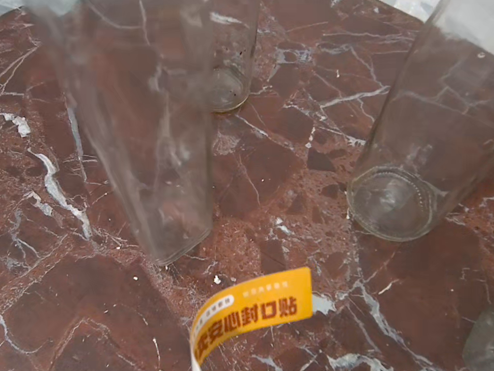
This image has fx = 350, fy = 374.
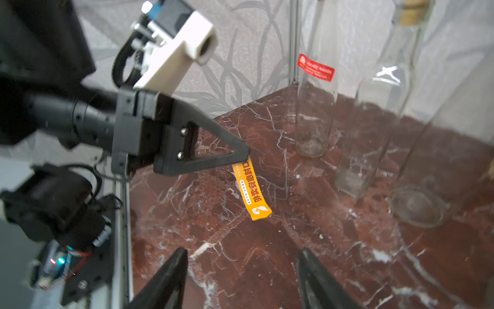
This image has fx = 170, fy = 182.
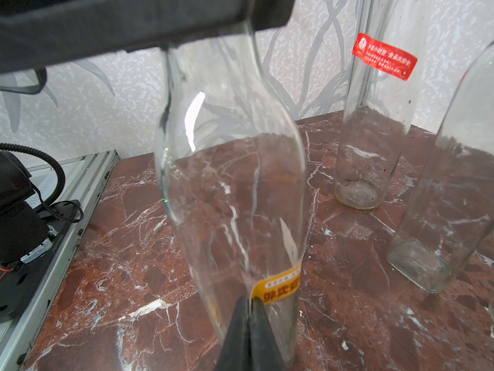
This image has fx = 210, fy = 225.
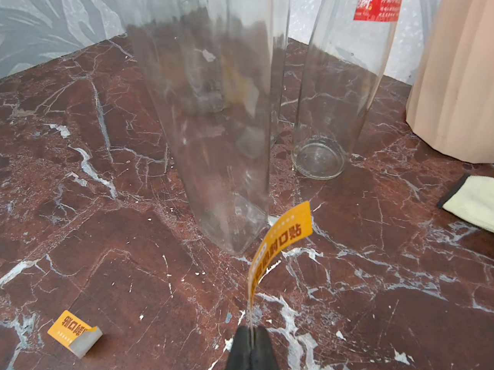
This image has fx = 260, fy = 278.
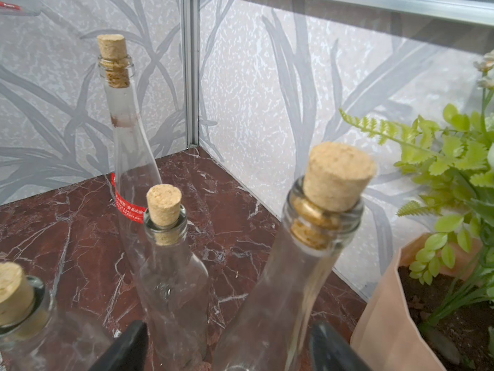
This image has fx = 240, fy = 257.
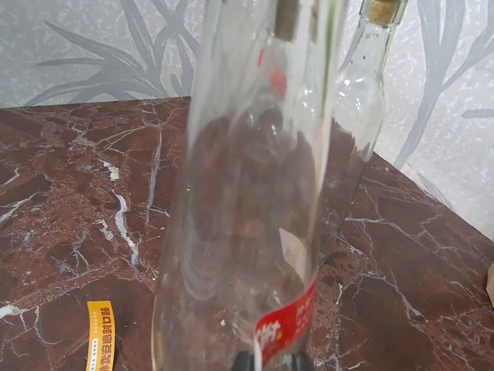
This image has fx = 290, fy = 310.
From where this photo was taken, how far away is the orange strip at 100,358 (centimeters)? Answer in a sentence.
From where the picture was taken, the orange strip at 100,358 is about 24.7 centimeters away.
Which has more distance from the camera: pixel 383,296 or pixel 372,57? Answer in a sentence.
Between pixel 383,296 and pixel 372,57, the one that lies farther from the camera is pixel 383,296.
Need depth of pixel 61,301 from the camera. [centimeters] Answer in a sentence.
The image puts pixel 61,301 at a depth of 28.6 centimeters.
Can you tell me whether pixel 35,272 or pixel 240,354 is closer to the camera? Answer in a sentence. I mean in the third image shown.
For pixel 35,272 versus pixel 240,354, closer to the camera is pixel 240,354.
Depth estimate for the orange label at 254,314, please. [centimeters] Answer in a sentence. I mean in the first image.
From where the picture was taken, the orange label at 254,314 is about 12.1 centimeters away.
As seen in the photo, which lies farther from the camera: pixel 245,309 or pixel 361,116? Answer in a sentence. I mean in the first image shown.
Between pixel 245,309 and pixel 361,116, the one lying at greater depth is pixel 361,116.
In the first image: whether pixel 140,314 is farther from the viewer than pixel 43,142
Nope.
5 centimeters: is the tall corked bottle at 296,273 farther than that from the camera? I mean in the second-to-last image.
Yep.
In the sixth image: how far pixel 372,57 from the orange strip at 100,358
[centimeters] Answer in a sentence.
The distance separating pixel 372,57 and the orange strip at 100,358 is roughly 30.9 centimeters.
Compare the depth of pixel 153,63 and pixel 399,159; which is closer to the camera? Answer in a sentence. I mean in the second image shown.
Of pixel 153,63 and pixel 399,159, the camera is closer to pixel 153,63.
